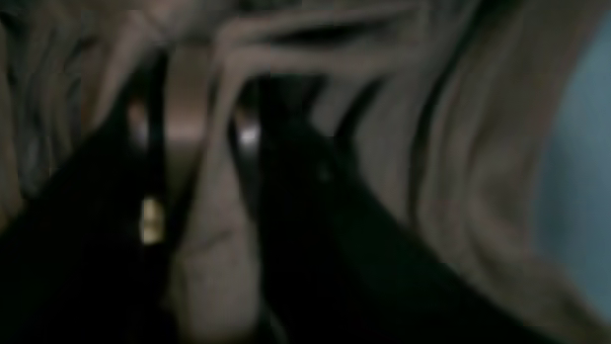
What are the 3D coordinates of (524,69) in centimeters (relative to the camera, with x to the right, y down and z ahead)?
(6.0, -2.9, 16.2)

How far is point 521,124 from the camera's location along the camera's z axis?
165 mm

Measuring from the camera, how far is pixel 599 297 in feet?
0.60

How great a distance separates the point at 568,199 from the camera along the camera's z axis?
0.578 feet

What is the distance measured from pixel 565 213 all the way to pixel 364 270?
12.9cm

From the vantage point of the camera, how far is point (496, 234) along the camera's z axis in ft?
0.55

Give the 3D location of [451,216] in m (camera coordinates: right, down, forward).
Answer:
(0.040, 0.012, 0.166)

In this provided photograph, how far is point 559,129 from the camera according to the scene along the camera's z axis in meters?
0.17

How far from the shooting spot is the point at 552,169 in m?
0.17

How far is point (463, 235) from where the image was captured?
0.547 feet

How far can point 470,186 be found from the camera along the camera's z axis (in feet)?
0.55

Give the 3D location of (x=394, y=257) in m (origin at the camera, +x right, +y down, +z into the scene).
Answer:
(0.010, 0.010, 0.068)

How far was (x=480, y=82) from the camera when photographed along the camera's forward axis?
0.16 m

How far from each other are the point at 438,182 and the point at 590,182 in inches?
1.91

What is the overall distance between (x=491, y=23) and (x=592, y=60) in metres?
0.03
